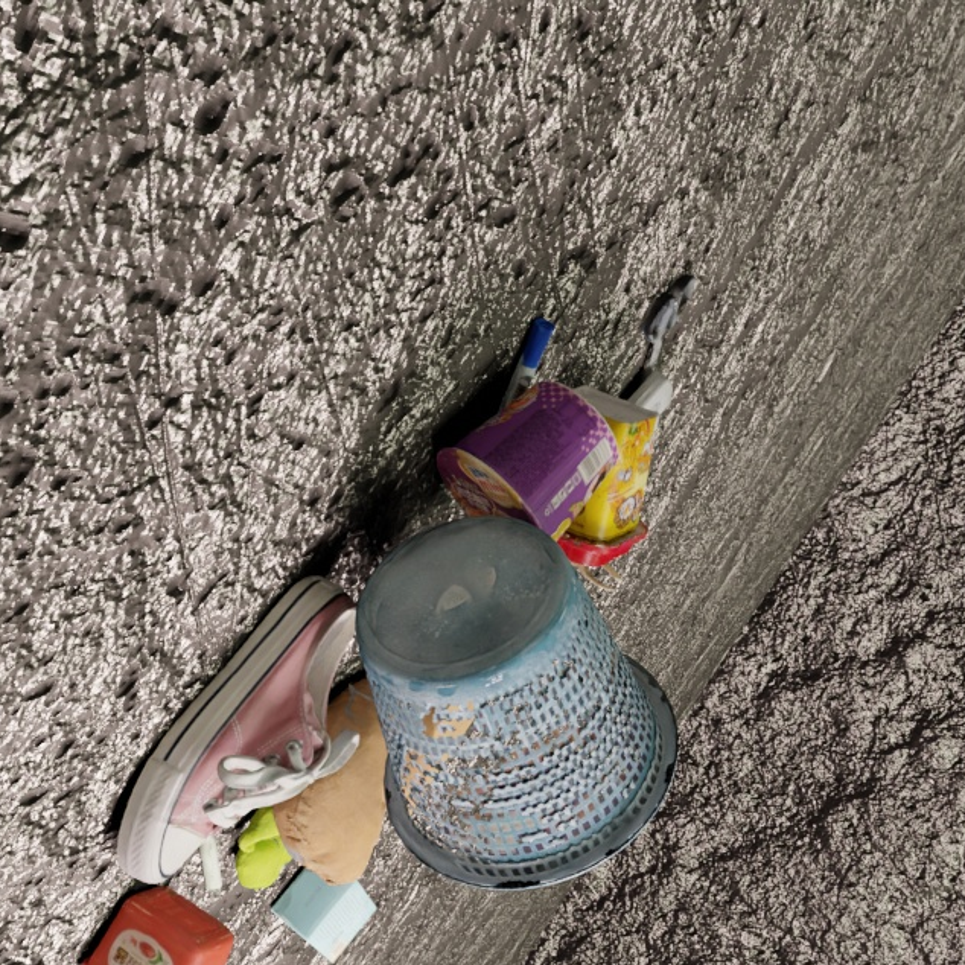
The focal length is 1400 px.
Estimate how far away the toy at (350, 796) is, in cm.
116.7
